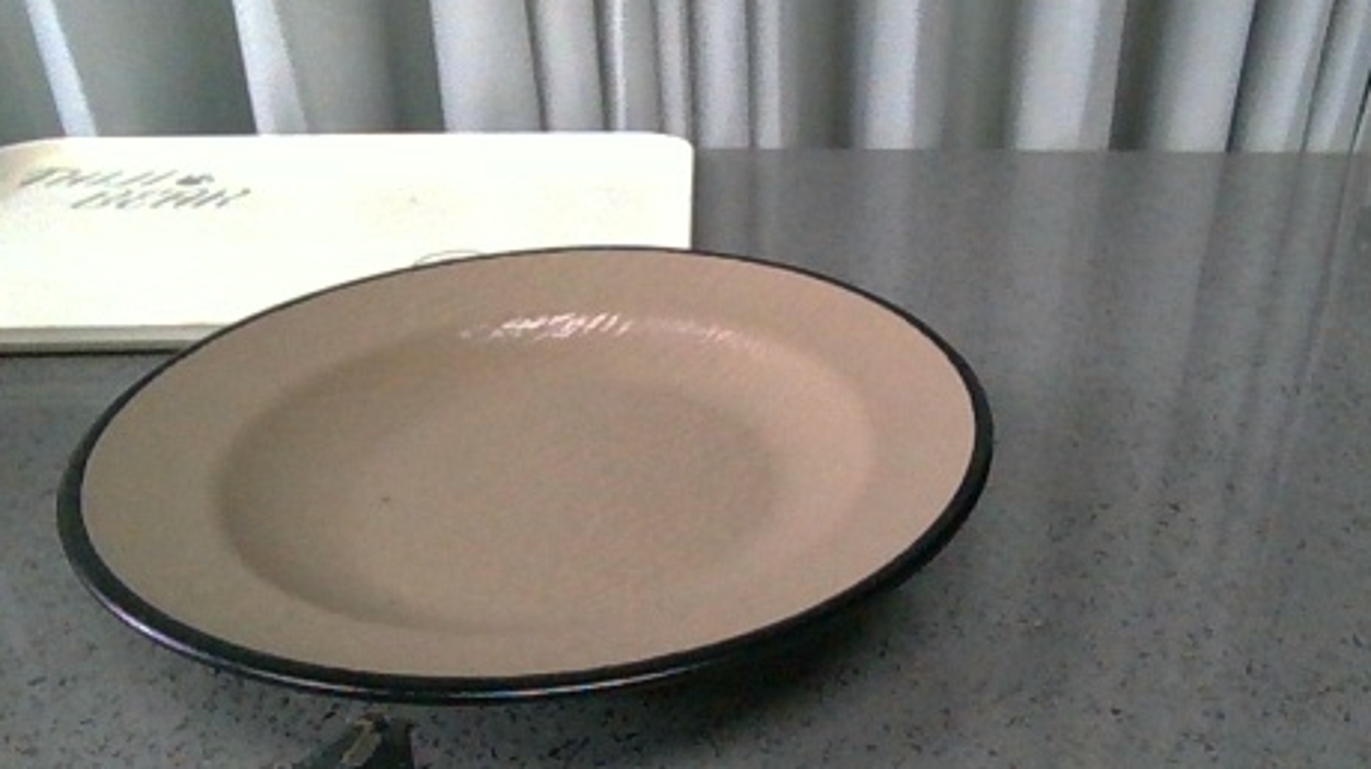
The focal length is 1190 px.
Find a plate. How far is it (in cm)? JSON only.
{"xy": [582, 469], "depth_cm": 34.0}
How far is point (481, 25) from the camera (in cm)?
67.4
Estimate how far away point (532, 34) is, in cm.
68.7
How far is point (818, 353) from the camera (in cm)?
35.5
